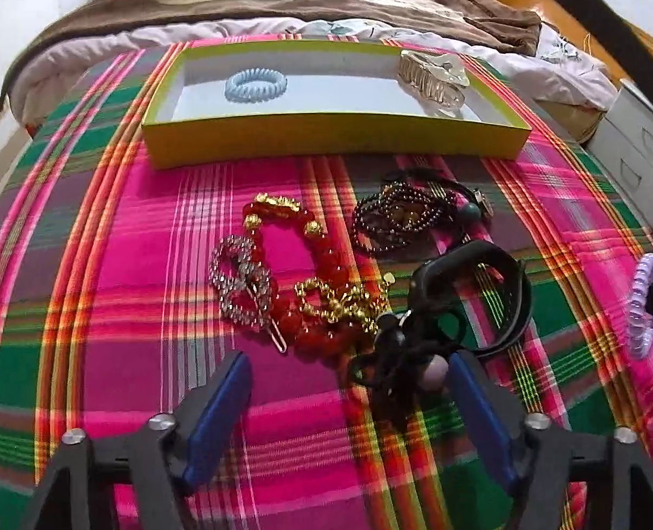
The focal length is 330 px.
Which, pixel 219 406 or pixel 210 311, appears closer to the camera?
pixel 219 406

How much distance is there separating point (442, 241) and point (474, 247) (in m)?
0.030

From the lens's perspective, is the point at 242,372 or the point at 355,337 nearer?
the point at 242,372

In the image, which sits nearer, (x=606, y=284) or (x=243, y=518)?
(x=243, y=518)

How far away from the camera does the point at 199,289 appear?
14.2 centimetres

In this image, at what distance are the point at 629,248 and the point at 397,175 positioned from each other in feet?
0.733

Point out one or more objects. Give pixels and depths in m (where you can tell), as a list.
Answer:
- black strap (485, 283): 0.161 m
- dark bead bracelet (398, 218)
- yellow box (334, 140): 0.196 m
- silver hair clip (242, 283): 0.135 m
- plaid cloth (86, 266): 0.140 m
- pale blue coil hair tie (255, 84)

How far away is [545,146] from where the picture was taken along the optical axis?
0.891 feet

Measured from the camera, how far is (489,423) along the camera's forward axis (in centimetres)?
7.4

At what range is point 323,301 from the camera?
14.1cm

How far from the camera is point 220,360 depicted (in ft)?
0.409

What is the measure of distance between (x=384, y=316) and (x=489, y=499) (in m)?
0.092

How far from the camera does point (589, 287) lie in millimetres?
167

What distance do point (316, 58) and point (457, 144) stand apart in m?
0.166

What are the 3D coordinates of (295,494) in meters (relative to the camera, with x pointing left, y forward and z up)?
(0.013, 0.097, -0.082)

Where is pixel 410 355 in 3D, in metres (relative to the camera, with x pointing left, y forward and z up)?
(-0.030, 0.116, -0.033)

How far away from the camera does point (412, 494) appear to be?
10.0cm

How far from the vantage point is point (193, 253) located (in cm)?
15.3
